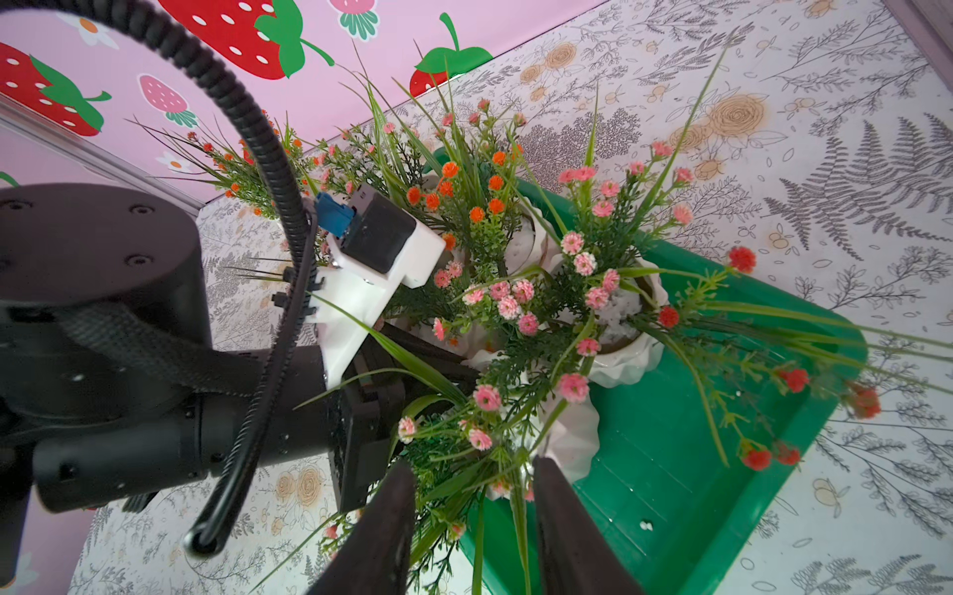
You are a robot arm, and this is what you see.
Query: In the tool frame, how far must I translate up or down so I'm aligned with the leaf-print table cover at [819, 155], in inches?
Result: up: 2.4 in
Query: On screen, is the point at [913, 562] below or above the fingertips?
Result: below
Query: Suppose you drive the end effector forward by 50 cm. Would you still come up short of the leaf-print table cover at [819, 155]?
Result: no
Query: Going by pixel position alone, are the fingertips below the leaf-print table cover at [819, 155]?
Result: yes
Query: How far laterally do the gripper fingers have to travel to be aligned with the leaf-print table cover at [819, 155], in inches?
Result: right: 10.9 in
